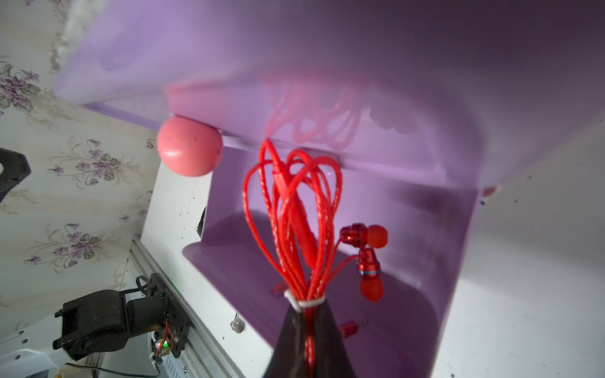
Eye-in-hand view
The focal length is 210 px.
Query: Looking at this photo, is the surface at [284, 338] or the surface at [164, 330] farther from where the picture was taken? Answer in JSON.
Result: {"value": "surface at [164, 330]"}
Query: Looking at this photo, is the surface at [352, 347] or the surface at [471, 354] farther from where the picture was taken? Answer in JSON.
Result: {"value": "surface at [471, 354]"}
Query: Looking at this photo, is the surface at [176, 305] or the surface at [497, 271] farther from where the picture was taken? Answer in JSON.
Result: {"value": "surface at [176, 305]"}
